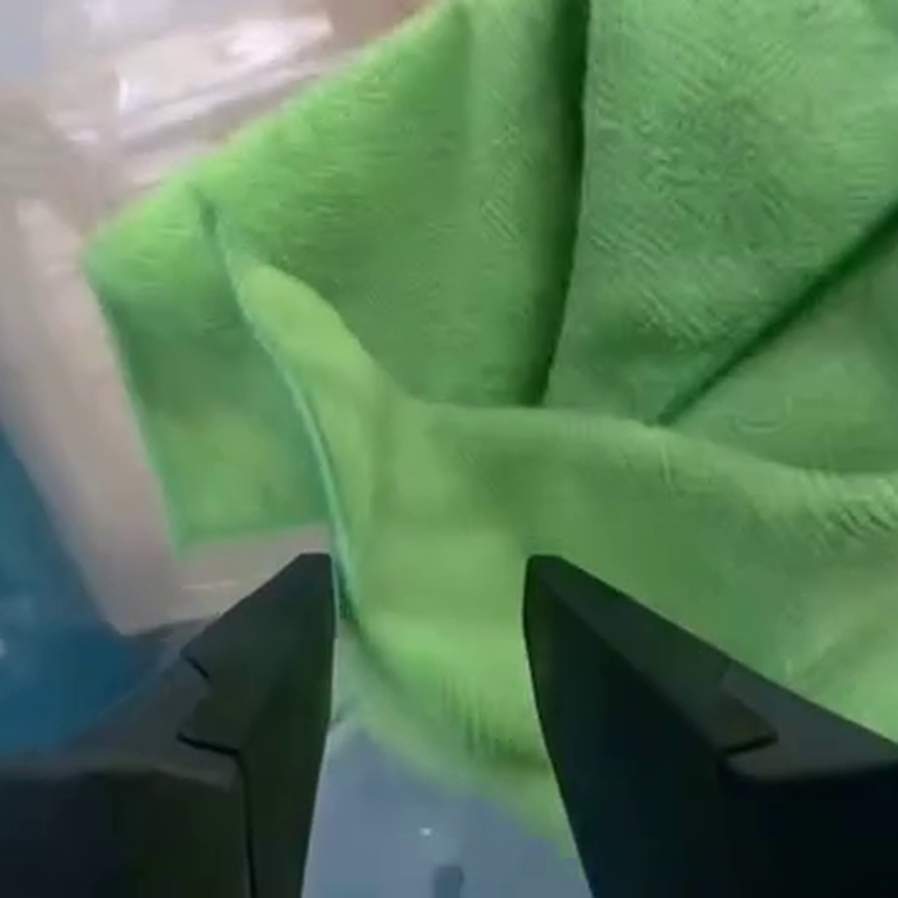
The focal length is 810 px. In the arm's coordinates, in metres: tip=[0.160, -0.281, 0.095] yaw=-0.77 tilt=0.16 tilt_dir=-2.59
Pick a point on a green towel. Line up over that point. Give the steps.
Green towel: pixel (734, 325)
Going straight down, the gripper lands at: (431, 457)
Error right in the image: about 0.054 m
Error up in the image: about 0.020 m
Image right, in the arm's axes = (cos(yaw), sin(yaw)) = (cos(-0.77), sin(-0.77)) = (0.718, -0.696)
Image up, in the arm's axes = (-sin(yaw), cos(yaw)) = (0.696, 0.718)
Move = error right * image right + error up * image up = 0.054 * (0.718, -0.696) + 0.020 * (0.696, 0.718) = (0.053, -0.023) m
Target = tip + move = (0.160, -0.281) + (0.053, -0.023) = (0.213, -0.304) m
Length of the move = sqrt(0.053^2 + (-0.023)^2) = 0.058 m
Lined up already (within 0.02 m)? 0.058 >= 0.02, so no
